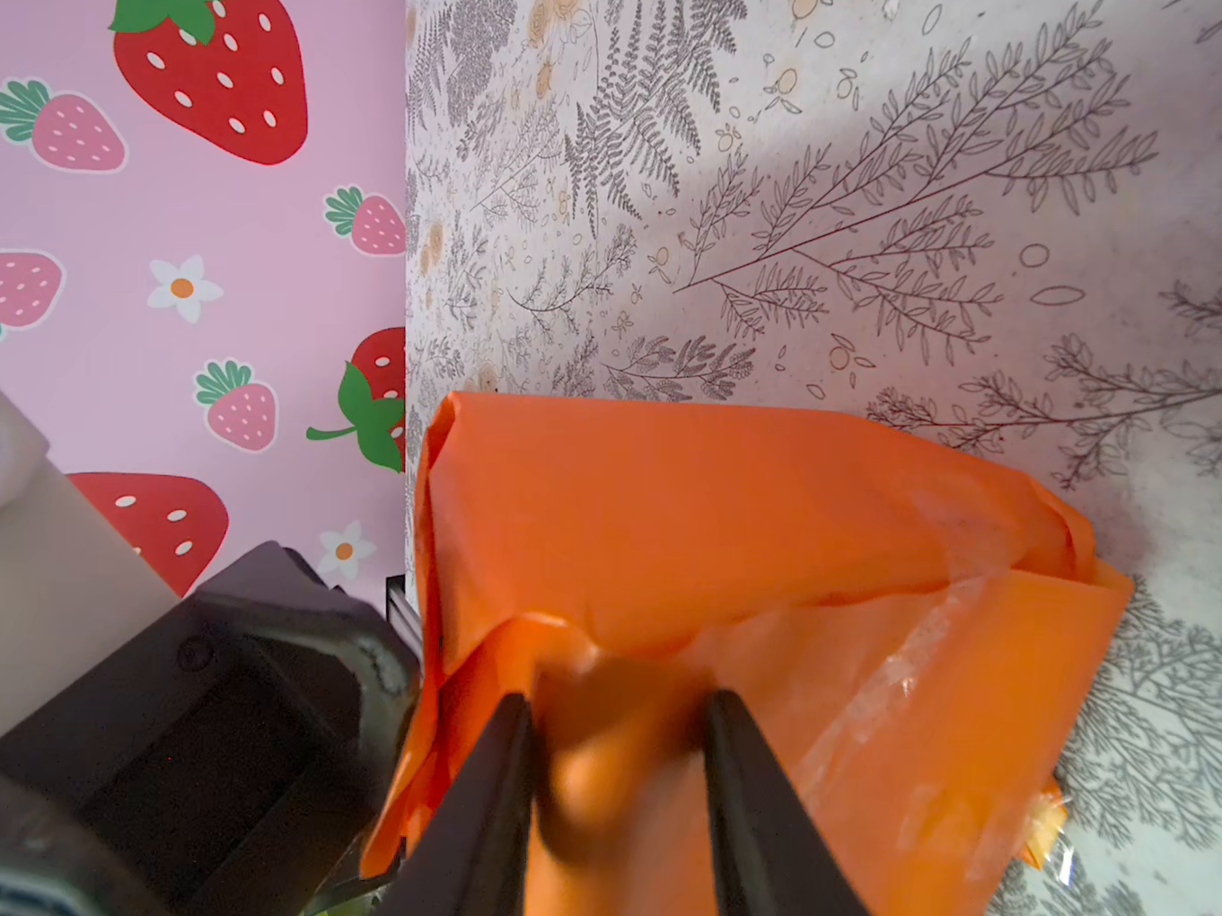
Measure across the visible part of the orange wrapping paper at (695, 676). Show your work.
Actual span ≈ 14.6 cm
Endpoints: (424, 638), (1068, 730)
Apparent span = √((1068 - 424)² + (730 - 638)²) = 651 px
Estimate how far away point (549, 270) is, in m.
0.382
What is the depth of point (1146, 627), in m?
0.137
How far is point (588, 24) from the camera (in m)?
0.340
